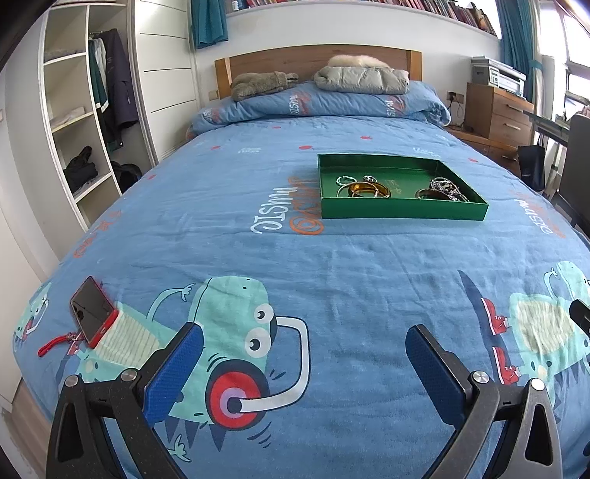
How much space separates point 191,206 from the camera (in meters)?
0.459

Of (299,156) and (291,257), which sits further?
(299,156)

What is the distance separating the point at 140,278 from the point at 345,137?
0.749 meters

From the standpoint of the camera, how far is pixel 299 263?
0.292 m

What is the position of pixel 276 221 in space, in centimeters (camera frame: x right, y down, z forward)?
(-2.9, -2.8, 36.6)

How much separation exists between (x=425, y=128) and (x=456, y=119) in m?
0.896

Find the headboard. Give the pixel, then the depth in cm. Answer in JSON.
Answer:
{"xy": [299, 60], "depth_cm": 139.8}

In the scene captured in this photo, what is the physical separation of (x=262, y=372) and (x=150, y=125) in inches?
61.41

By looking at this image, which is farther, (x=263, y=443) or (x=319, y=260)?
(x=319, y=260)

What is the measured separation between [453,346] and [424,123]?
4.438 feet

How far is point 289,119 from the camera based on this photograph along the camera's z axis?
3.922ft

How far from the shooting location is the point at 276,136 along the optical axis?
2.815ft

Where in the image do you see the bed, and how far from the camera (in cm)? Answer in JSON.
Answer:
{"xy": [338, 261], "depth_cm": 28.7}

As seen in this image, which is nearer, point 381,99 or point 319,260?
point 319,260

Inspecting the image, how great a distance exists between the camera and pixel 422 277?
0.816 feet

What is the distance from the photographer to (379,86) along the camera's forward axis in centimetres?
108.6

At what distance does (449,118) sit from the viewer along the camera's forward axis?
112.3cm

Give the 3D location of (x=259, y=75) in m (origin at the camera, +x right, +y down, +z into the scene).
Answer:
(-0.226, -1.014, 1.205)

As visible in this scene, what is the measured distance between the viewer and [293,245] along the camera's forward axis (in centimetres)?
31.9
